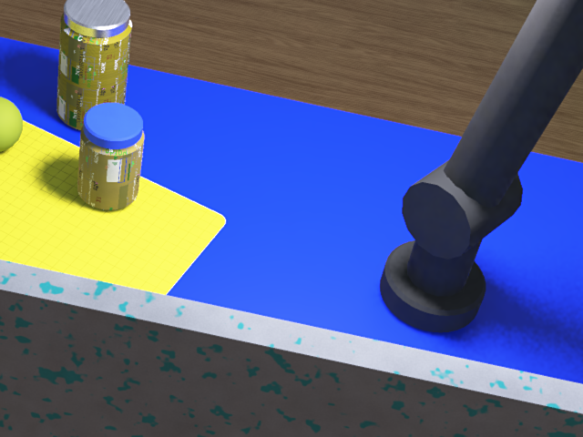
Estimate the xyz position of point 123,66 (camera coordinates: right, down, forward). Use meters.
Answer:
(-0.190, -0.171, 1.398)

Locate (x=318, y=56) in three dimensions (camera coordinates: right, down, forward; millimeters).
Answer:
(67, -404, 3096)

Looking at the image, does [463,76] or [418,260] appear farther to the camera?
[463,76]

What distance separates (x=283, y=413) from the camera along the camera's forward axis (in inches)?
26.32

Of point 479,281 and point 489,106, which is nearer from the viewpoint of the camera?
point 489,106

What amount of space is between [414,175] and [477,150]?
1.076 feet

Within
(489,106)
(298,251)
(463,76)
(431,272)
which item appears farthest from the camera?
(463,76)

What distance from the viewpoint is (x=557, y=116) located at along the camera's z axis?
3.08m

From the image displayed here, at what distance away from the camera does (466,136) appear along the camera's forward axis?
1172 mm

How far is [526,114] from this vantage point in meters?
1.11

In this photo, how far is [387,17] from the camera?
3.27m

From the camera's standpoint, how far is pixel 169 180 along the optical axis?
1408 mm

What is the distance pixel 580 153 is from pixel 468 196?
1875 millimetres

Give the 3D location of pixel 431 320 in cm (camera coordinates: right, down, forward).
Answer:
(14.6, 10.7, 129.1)

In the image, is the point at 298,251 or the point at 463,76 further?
the point at 463,76

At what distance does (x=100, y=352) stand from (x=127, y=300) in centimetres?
3.6

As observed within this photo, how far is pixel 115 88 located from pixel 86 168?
5.15 inches

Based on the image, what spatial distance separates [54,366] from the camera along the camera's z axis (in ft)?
2.19

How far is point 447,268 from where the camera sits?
126.8cm

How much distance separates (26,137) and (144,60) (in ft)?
5.17

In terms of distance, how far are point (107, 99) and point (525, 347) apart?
0.54 m

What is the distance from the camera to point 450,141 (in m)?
1.54

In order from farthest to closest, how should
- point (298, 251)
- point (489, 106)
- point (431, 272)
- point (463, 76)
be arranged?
point (463, 76), point (298, 251), point (431, 272), point (489, 106)
